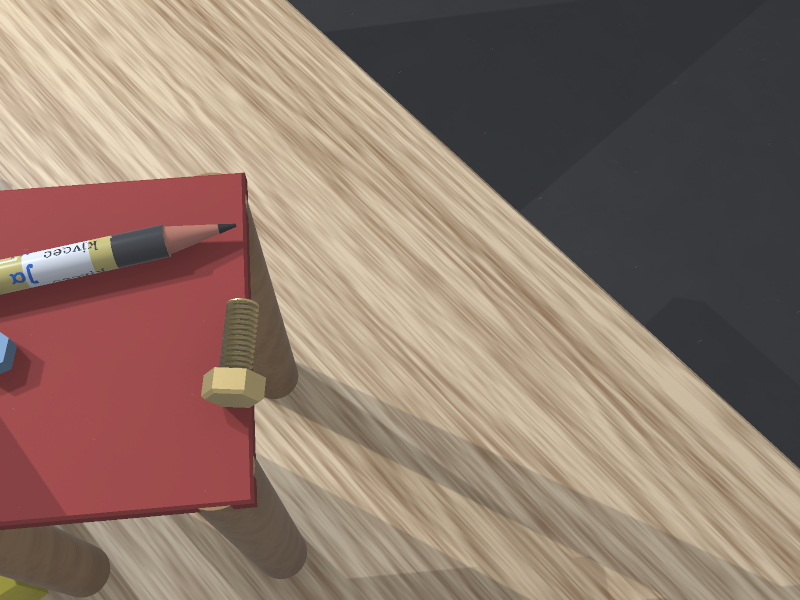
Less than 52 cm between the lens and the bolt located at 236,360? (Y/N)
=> Y.
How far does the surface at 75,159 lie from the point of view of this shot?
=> 50.8 cm.
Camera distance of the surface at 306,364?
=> 46.3 cm.
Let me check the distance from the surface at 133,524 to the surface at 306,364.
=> 11.2 cm.
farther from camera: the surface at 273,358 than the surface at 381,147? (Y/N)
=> N.
